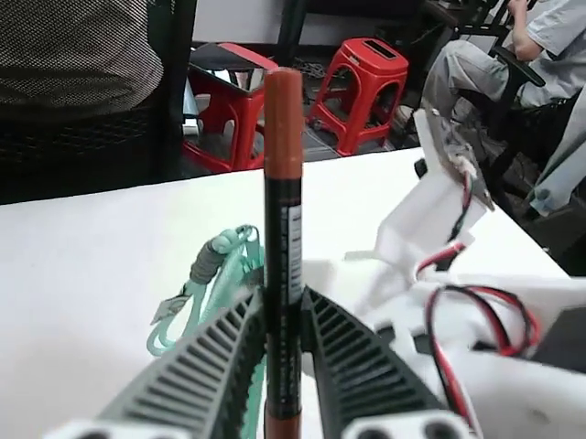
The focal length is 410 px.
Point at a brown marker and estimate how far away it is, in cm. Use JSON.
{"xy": [284, 110], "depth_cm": 10.7}
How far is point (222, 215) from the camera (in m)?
0.522
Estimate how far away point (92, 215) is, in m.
0.488
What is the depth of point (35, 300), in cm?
40.5
